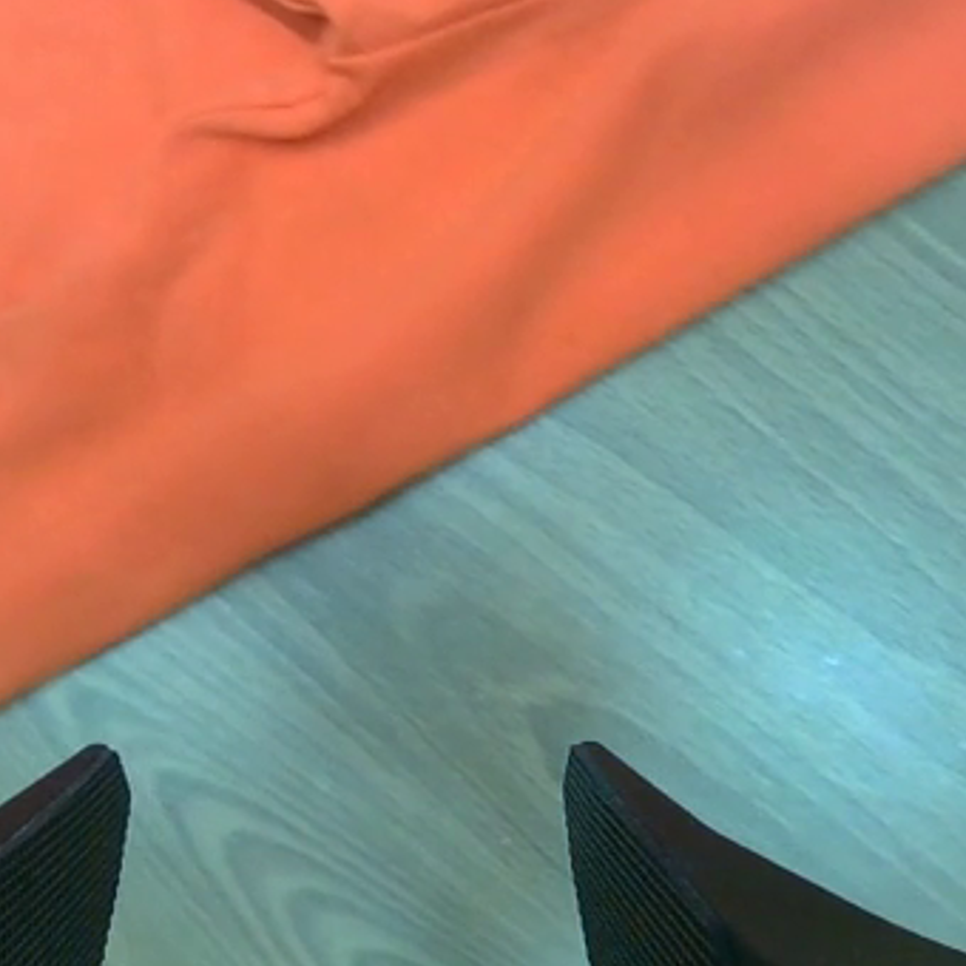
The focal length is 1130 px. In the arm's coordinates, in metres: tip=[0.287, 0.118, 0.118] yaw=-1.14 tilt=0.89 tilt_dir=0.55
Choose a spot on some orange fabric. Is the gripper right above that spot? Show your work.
Orange fabric: at (137, 257)
Spot straight below the gripper: (429, 716)
Offset right in the picture ≈ -0.066 m
Offset up in the picture ≈ 0.106 m
Picture right, in the arm's axes = (cos(yaw), sin(yaw)) = (cos(-1.14), sin(-1.14)) = (0.418, -0.909)
Picture up, in the arm's axes = (-sin(yaw), cos(yaw)) = (0.909, 0.418)
Move = offset right × picture right + offset up × picture up = -0.066 × (0.418, -0.909) + 0.106 × (0.909, 0.418) = (0.069, 0.104) m
Goal = tip + move = (0.287, 0.118) + (0.069, 0.104) = (0.356, 0.222) m
Distance to move = √(0.069² + 0.104²) = 0.125 m
Lined up (within 0.02 m)? 0.125 ≥ 0.02, so no
